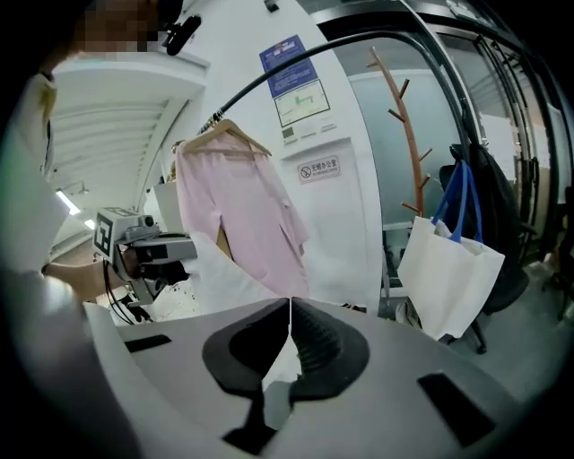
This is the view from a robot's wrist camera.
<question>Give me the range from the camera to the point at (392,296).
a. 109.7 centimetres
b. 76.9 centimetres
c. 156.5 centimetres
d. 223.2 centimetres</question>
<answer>a</answer>
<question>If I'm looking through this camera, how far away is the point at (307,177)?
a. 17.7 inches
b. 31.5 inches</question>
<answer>b</answer>
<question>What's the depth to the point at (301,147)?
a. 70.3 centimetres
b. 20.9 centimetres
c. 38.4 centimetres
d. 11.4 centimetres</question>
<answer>a</answer>
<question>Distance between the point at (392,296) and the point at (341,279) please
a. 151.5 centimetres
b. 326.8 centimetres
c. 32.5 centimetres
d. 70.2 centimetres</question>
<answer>d</answer>
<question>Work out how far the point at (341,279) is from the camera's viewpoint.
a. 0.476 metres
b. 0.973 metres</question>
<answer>b</answer>
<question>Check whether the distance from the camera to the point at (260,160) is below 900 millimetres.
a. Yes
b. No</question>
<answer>a</answer>
